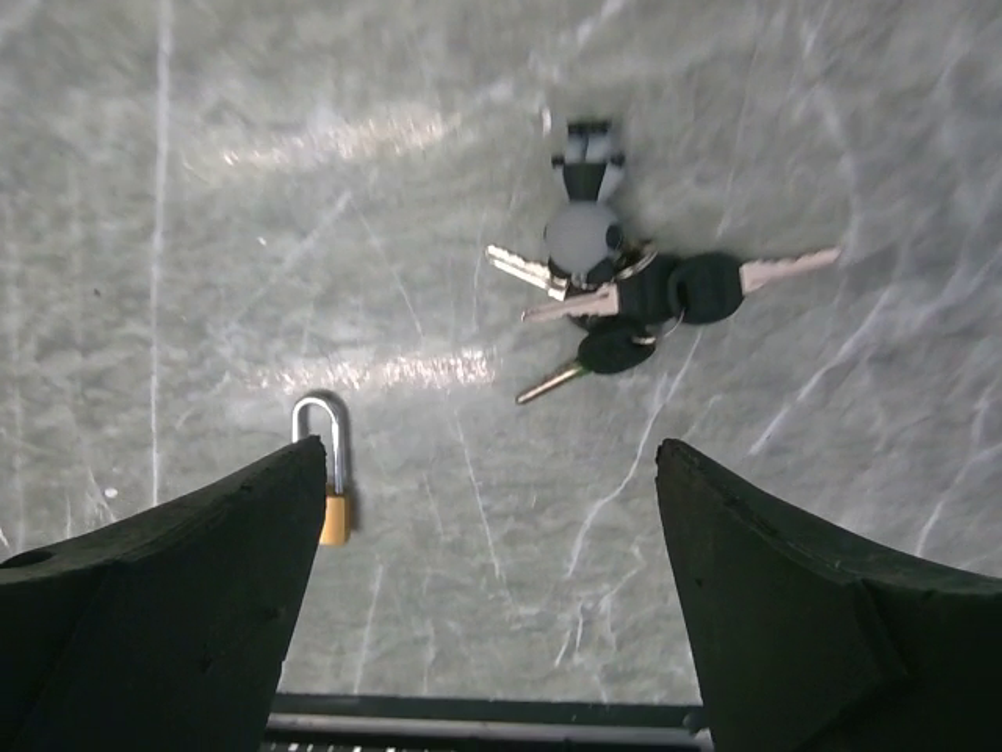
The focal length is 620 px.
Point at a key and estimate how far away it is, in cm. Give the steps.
Position in the image: (534, 273)
Opposite edges: (486, 248), (565, 290)
Size in pixels = √((565 − 486)² + (290 − 248)²) = 89 px
Actual size ≈ 3.6 cm
Distance from the camera = focal length × actual size / size in pixels = 620 × 3.6 / 89 = 25.1 cm
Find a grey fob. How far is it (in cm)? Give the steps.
Position in the image: (583, 235)
Opposite edges: (548, 258), (615, 215)
Size in pixels = √((615 − 548)² + (258 − 215)²) = 80 px
Actual size ≈ 2.8 cm
Distance from the camera = focal length × actual size / size in pixels = 620 × 2.8 / 80 = 21.7 cm
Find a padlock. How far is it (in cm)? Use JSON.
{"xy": [318, 398], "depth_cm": 27.8}
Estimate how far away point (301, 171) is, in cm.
24.9
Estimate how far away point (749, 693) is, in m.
0.091
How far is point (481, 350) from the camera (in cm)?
26.1
